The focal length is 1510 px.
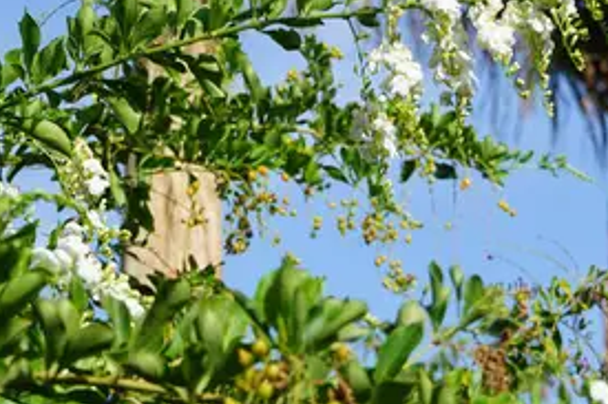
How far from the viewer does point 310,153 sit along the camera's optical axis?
2784mm

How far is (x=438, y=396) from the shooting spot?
149cm

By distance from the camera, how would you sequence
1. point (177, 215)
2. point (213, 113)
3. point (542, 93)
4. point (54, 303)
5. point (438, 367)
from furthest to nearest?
point (177, 215)
point (213, 113)
point (542, 93)
point (438, 367)
point (54, 303)

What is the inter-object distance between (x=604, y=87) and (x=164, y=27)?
727 cm

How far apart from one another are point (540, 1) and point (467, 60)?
0.48ft

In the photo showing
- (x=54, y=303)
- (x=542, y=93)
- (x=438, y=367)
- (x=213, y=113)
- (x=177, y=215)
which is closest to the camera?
(x=54, y=303)

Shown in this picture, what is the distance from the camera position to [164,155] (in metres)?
2.74

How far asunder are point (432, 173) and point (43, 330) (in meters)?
1.36

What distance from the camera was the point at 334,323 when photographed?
4.75 ft

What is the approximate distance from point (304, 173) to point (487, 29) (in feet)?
2.03

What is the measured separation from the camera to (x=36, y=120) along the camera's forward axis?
2183 mm

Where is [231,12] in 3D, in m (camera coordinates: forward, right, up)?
(2.30, -0.11, 0.29)

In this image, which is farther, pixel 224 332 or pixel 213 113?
pixel 213 113

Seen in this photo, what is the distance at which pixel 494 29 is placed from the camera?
7.62 ft

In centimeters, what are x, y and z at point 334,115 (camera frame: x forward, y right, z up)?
(279, 6, 16)

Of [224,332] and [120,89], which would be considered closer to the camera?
[224,332]

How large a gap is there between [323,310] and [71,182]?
0.94 metres

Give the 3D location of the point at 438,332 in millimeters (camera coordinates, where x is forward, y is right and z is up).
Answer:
(1875, 169, -163)

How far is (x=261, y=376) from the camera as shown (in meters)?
1.45

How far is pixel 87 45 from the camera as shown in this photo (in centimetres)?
225

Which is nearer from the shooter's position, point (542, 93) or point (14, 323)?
point (14, 323)

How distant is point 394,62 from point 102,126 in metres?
0.54

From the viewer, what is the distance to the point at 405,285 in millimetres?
2675
